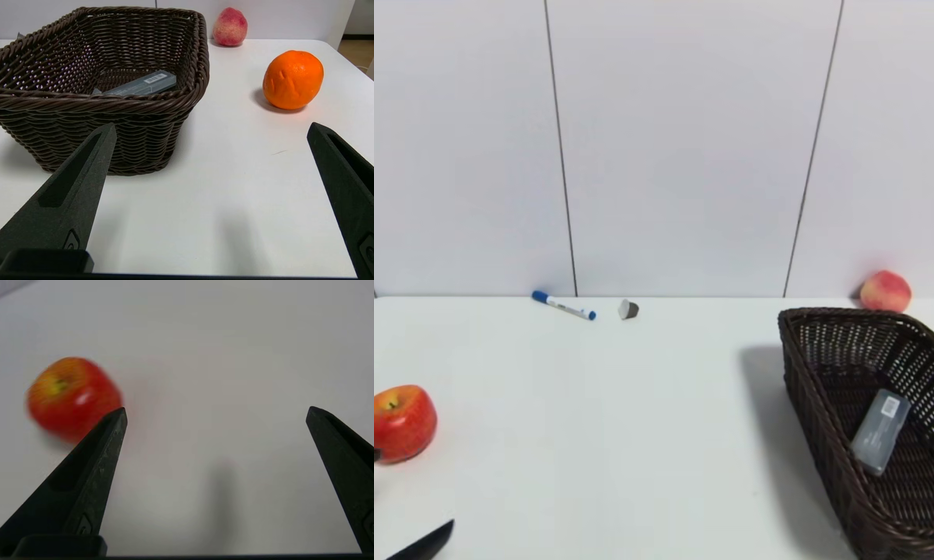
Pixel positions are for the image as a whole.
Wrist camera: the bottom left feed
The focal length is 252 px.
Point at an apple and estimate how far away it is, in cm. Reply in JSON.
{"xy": [71, 393], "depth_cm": 22.3}
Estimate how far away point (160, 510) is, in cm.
24.1
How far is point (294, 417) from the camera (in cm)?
24.9
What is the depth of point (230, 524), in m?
0.226
